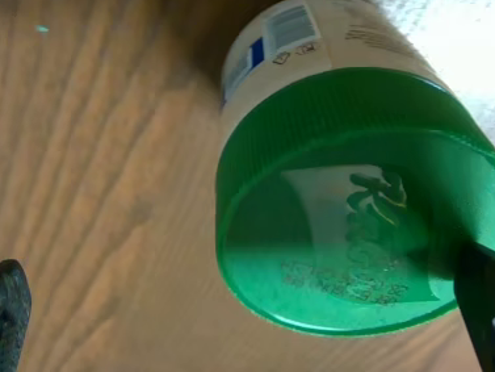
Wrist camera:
**Tell me which way, left or right, the TCP should go for the jar @ (357, 201). Tell me briefly.**
The jar @ (357, 201)? right.

